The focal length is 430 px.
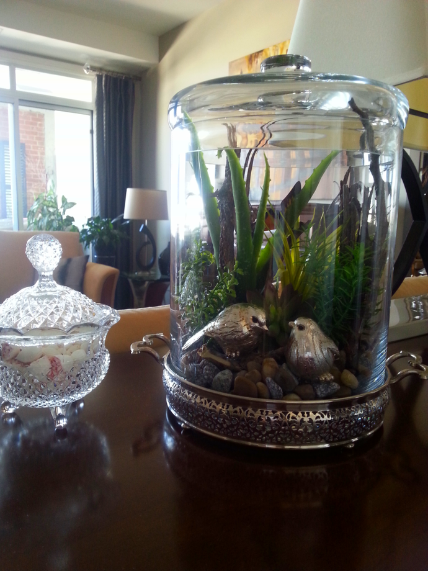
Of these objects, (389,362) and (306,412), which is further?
(389,362)

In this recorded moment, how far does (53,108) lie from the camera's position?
158 inches

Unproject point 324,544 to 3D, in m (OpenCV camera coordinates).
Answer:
(0.08, 0.19, 0.32)

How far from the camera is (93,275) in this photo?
2.77 meters

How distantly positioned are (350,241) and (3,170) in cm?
411

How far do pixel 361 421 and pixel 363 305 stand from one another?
0.43ft

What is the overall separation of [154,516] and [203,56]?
141 inches

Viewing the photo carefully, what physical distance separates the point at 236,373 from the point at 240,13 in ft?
10.3

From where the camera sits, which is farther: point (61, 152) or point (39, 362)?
point (61, 152)

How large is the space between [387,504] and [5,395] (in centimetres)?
40

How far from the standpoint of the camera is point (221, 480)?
0.40 metres

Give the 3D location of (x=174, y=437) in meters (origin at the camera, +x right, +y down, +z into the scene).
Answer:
(-0.04, 0.17, 0.47)

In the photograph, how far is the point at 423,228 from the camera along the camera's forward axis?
28.6 inches

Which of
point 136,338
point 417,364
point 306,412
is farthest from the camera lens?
point 136,338

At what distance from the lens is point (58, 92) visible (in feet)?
13.2

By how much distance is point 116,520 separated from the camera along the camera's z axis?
1.11ft

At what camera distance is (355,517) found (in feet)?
1.15

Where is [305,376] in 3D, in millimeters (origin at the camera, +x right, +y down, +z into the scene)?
(92, 92, 438)

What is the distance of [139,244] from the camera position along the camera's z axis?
4379mm

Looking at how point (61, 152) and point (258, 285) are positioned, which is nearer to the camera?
point (258, 285)

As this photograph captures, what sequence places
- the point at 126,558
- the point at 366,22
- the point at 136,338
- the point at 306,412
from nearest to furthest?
the point at 126,558 → the point at 306,412 → the point at 366,22 → the point at 136,338

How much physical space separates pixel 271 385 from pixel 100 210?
397 cm

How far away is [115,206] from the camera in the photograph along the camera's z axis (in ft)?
14.0
